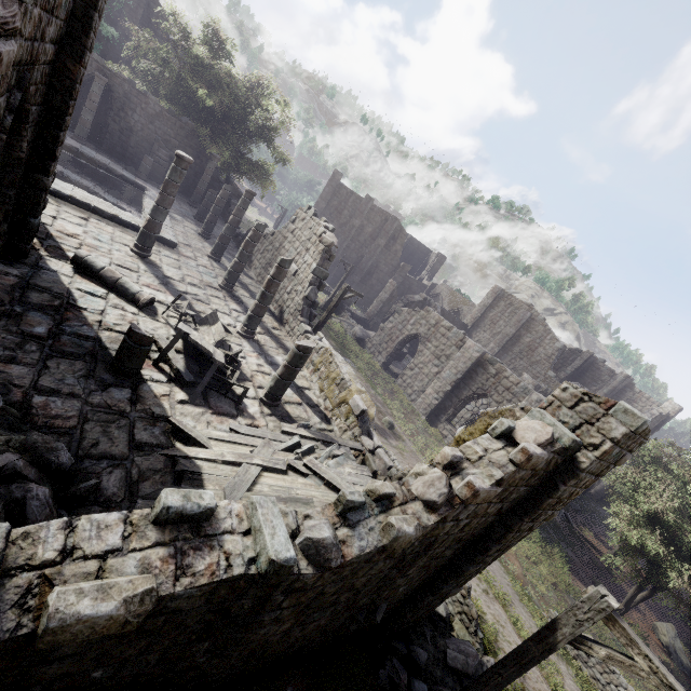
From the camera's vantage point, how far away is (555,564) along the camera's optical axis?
16250mm

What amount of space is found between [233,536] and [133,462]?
11.6 feet

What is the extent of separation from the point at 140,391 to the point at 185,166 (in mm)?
8710

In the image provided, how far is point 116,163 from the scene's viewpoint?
22.2m

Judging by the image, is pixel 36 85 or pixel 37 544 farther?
pixel 36 85

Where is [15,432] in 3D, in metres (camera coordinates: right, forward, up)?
(-4.94, 5.18, -1.30)

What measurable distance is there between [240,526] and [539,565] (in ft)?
57.2

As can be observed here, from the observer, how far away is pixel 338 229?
4647 centimetres

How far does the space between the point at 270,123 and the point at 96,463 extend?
1094 inches

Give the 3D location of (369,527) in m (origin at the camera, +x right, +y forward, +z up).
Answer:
(0.34, 4.78, -2.52)

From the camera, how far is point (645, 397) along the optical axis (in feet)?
124

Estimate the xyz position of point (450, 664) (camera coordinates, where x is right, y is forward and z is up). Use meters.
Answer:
(2.41, 7.89, -7.29)

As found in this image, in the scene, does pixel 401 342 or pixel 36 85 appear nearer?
pixel 36 85

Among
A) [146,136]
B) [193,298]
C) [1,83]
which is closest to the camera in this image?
[1,83]

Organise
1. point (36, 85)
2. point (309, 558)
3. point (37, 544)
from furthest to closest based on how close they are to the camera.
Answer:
point (36, 85) → point (309, 558) → point (37, 544)

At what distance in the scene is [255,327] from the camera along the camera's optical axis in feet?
41.9

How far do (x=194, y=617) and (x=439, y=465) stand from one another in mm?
3757

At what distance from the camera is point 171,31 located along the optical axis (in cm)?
2211

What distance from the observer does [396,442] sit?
17328 millimetres

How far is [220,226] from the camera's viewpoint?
25.5 metres

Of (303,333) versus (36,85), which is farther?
(303,333)

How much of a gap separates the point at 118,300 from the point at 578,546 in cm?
2816

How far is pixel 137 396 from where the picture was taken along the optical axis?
7.39 meters
